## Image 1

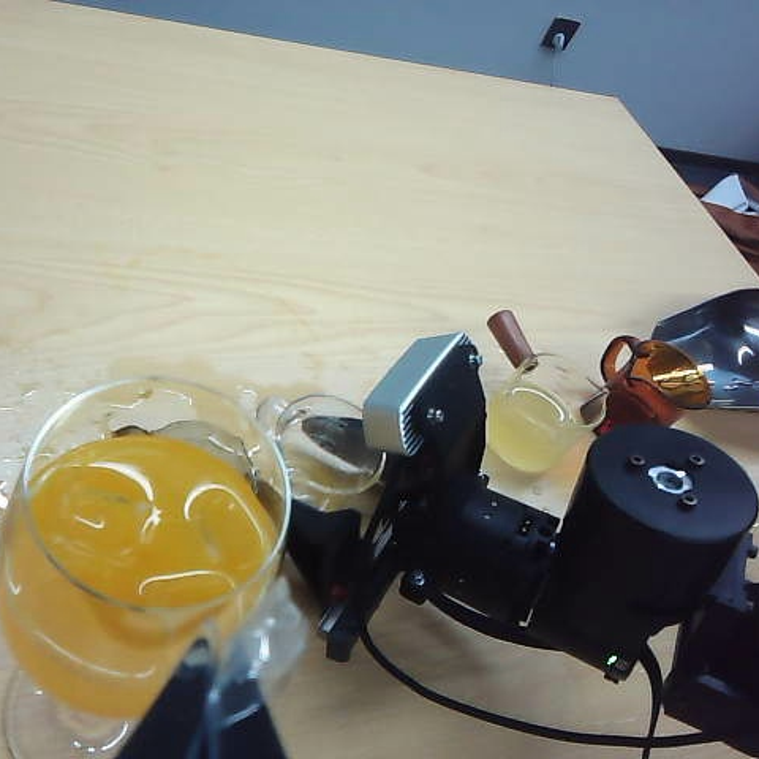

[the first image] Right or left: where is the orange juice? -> left
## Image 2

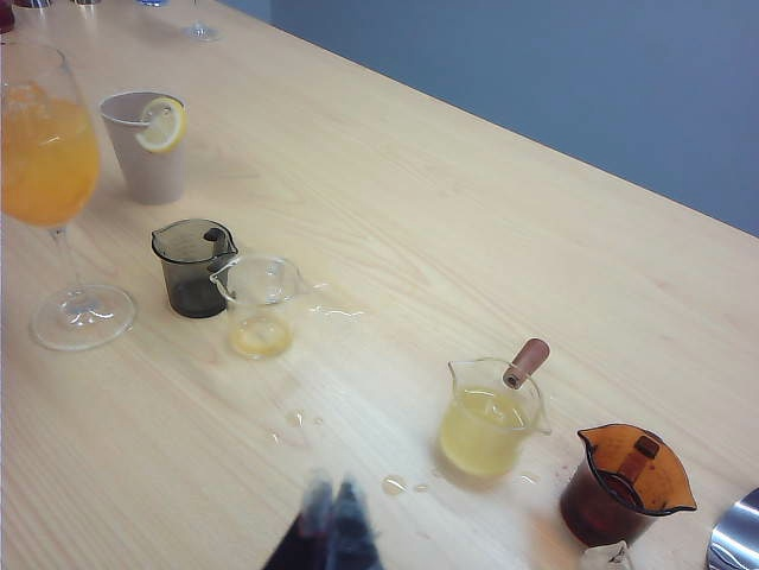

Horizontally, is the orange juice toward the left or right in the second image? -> left
